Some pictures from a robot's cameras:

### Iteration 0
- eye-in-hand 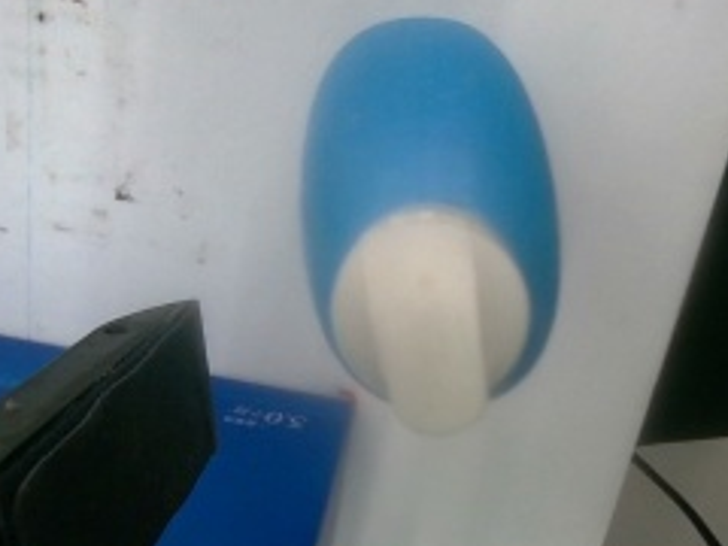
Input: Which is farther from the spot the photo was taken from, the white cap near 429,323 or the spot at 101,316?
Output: The spot at 101,316 is more distant.
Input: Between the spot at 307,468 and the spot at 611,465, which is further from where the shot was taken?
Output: The farther one is the spot at 611,465.
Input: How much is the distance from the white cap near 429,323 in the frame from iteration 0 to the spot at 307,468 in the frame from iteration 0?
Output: Best guess: 183 millimeters.
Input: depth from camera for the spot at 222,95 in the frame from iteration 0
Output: It's 288 millimeters away.

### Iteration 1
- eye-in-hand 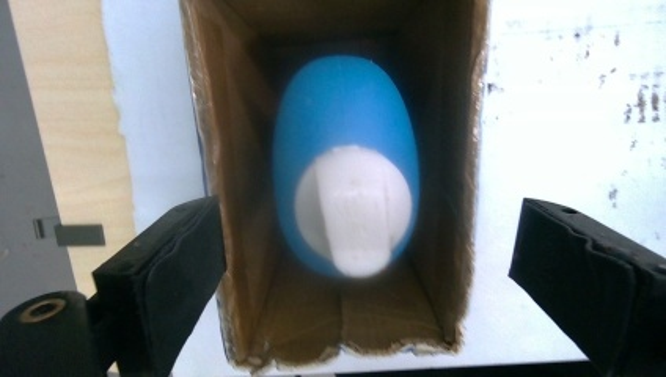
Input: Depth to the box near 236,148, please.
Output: 148 millimeters from the camera.
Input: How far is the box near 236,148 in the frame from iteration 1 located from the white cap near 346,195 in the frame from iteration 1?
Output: roughly 77 millimeters
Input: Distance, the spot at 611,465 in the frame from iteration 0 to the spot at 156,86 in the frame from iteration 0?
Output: They're about 276 millimeters apart.
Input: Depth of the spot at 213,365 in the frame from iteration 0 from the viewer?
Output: Roughly 326 millimeters.
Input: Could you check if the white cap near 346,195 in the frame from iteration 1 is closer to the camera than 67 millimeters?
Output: No.
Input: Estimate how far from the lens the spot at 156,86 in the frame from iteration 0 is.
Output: It's roughly 291 millimeters from the lens.
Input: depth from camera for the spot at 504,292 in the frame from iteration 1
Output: The spot at 504,292 in the frame from iteration 1 sits about 309 millimeters away.
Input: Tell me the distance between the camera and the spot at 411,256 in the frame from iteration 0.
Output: It's about 104 millimeters away.
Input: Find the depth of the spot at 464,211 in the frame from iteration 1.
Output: Looks like 126 millimeters.
